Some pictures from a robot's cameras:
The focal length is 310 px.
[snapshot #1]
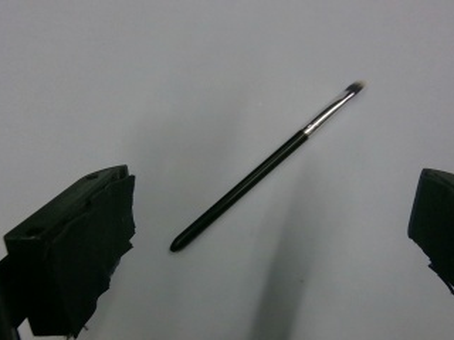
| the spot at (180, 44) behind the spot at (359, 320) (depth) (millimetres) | 70 |
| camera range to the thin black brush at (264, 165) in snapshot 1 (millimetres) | 184 |
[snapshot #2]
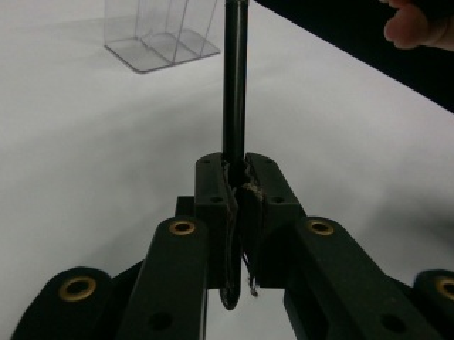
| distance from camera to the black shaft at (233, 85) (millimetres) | 103 |
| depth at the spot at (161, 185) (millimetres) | 201 |
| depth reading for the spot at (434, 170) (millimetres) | 332 |
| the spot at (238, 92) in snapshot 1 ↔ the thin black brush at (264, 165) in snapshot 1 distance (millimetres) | 55 |
